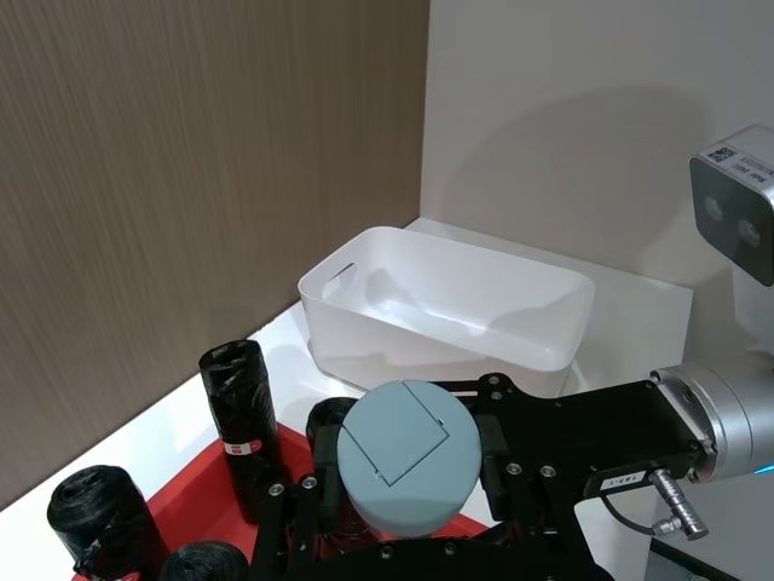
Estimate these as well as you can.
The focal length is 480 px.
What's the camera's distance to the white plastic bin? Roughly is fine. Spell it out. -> Sixty-nine centimetres
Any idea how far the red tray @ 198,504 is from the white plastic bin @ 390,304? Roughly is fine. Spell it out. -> Thirty-seven centimetres
